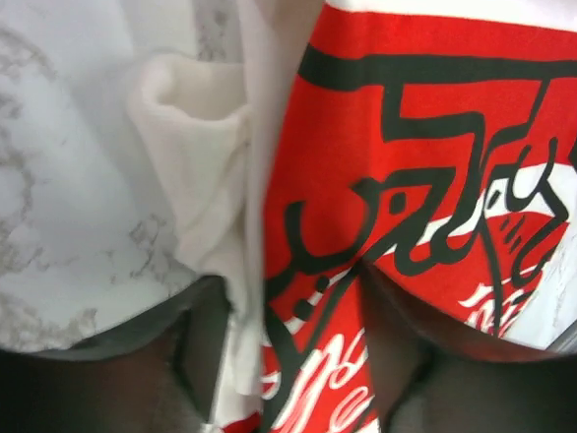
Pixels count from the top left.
(1) what is distance between pixel 151,7 and pixel 189,97
[m]
Solution: ~0.024 m
(2) Between pixel 22,195 and pixel 388,330, how far is it? [m]
Solution: 0.103 m
(3) Distance of pixel 22,195 from the lens? [m]
Solution: 0.101 m from the camera.
